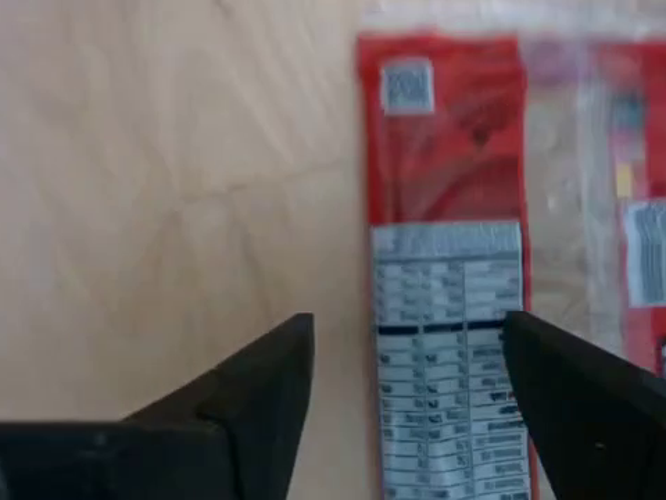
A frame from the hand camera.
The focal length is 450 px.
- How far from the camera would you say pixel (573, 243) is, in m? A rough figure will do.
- About 0.12 meters
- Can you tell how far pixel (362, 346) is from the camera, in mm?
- About 117 millimeters
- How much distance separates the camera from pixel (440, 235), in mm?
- About 115 millimeters
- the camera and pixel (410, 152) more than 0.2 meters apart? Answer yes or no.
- No
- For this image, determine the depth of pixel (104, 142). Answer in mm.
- About 108 millimeters
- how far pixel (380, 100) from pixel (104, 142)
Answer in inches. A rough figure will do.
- About 3 inches
